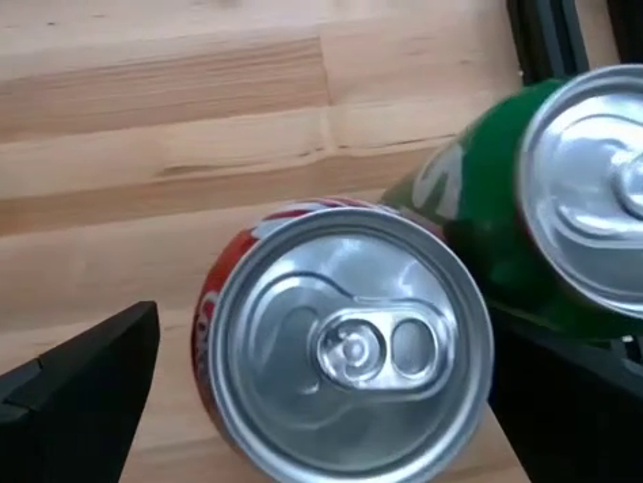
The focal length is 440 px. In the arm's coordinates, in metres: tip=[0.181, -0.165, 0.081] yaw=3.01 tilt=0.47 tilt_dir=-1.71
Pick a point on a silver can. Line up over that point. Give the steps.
Silver can: at (612, 171)
Going straight down, the gripper lands at: (323, 317)
Error right in the picture ≈ 0.056 m
Error up in the picture ≈ 0.031 m
Picture right, in the arm's axes = (cos(yaw), sin(yaw)) = (cos(3.01), sin(3.01)) = (-0.991, 0.131)
Picture up, in the arm's axes = (-sin(yaw), cos(yaw)) = (-0.131, -0.991)
Move = error right · picture right + error up · picture up = 0.056 · (-0.991, 0.131) + 0.031 · (-0.131, -0.991) = (-0.060, -0.023) m
Target = tip + move = (0.181, -0.165) + (-0.060, -0.023) = (0.121, -0.188) m
Distance to move = √((-0.060)² + (-0.023)²) = 0.064 m
Lined up already (within 0.02 m)? 0.064 ≥ 0.02, so no
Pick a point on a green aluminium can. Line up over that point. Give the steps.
Green aluminium can: at (558, 196)
Going straight down, the gripper lands at: (323, 317)
Error right in the picture ≈ 0.045 m
Error up in the picture ≈ 0.025 m
Picture right, in the arm's axes = (cos(yaw), sin(yaw)) = (cos(3.01), sin(3.01)) = (-0.991, 0.131)
Picture up, in the arm's axes = (-sin(yaw), cos(yaw)) = (-0.131, -0.991)
Move = error right · picture right + error up · picture up = 0.045 · (-0.991, 0.131) + 0.025 · (-0.131, -0.991) = (-0.048, -0.019) m
Target = tip + move = (0.181, -0.165) + (-0.048, -0.019) = (0.133, -0.184) m
Distance to move = √((-0.048)² + (-0.019)²) = 0.052 m
Lined up already (within 0.02 m)? 0.052 ≥ 0.02, so no
